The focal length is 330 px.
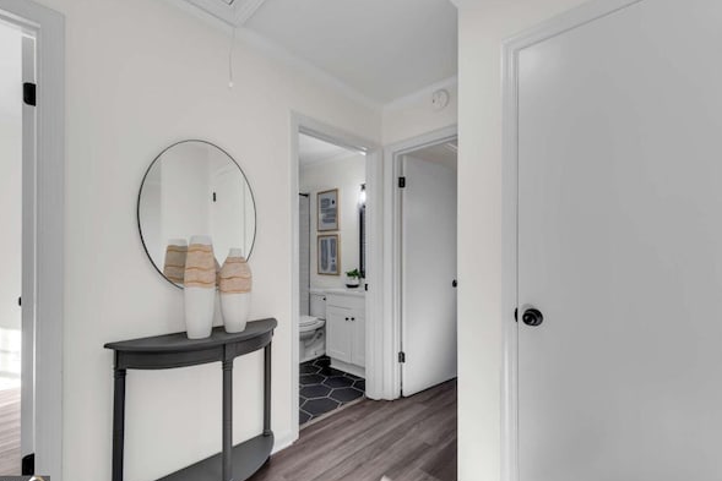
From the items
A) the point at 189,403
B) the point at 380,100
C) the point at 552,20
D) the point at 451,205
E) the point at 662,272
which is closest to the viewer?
the point at 662,272

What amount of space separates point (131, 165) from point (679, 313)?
219cm

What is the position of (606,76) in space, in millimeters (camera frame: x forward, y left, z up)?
(1197, -891, 597)

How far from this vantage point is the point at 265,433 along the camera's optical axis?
1.91 m

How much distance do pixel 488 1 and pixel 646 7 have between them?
0.64 metres

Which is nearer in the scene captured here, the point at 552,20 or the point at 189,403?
the point at 552,20

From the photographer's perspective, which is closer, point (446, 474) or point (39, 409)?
point (39, 409)

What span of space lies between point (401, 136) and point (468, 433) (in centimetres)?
210

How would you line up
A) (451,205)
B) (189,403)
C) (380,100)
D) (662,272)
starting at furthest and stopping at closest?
(451,205) > (380,100) > (189,403) > (662,272)

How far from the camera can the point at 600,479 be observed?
119 centimetres

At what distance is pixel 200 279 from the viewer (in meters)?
1.54

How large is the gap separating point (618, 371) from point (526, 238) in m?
0.57

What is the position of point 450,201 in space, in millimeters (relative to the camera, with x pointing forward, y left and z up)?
(3191, -863, 378)

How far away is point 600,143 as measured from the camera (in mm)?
1206

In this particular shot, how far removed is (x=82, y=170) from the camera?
138 centimetres

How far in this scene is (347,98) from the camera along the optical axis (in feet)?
8.28

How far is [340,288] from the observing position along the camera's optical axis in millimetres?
3942

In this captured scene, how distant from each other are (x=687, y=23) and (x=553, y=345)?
1173mm

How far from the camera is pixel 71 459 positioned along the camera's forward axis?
4.39ft

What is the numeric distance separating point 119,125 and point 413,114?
1.94 m

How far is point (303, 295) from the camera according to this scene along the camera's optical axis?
159 inches

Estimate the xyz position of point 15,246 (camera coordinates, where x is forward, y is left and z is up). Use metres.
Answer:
(3.25, 3.35, -0.06)

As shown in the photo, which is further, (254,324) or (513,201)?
(254,324)
